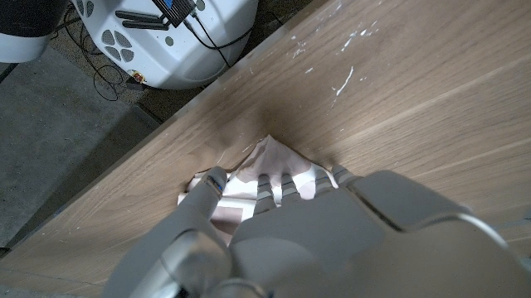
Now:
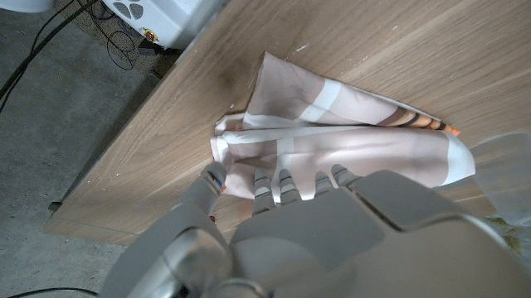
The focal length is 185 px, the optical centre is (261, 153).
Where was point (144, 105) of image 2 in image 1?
[113, 171]
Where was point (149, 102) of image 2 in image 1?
[118, 169]
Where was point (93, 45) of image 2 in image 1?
[79, 76]
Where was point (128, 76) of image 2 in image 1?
[112, 107]
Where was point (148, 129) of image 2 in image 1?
[116, 190]
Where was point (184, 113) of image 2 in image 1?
[154, 179]
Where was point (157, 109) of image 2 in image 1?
[126, 175]
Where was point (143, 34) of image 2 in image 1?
[132, 75]
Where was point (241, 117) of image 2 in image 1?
hidden
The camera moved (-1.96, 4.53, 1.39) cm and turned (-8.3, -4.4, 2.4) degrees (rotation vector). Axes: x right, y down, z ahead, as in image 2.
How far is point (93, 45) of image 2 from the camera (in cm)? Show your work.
Same point in image 1: (79, 76)
Lens distortion: small, but non-square pixels can throw off triangulation
Estimated depth: about 97.6 cm
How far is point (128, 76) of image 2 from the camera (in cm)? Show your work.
Same point in image 1: (112, 107)
Lens distortion: small, but non-square pixels can throw off triangulation
Estimated depth: about 107.3 cm
